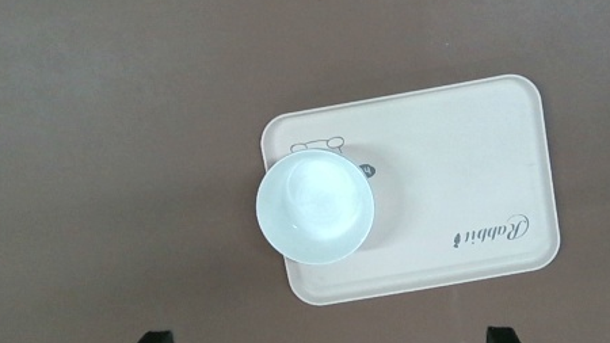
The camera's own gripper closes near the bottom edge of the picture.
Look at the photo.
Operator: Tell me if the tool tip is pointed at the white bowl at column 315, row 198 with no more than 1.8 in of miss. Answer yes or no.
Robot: no
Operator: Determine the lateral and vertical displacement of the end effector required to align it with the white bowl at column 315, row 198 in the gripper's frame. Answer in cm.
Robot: The in-plane displacement from the gripper axis to the white bowl at column 315, row 198 amounts to 4.6 cm to the left and 3.7 cm down.
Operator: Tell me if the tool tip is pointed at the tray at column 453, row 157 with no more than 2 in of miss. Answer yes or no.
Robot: no
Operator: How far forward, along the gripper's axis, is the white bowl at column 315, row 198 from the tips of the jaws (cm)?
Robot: Counting only the direction the gripper points, the white bowl at column 315, row 198 is ahead of the jaw tips by 40.4 cm.
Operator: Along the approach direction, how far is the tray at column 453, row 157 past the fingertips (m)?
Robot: Along the gripper's pointing direction, the tray at column 453, row 157 lies ahead of the fingertips by 0.414 m.
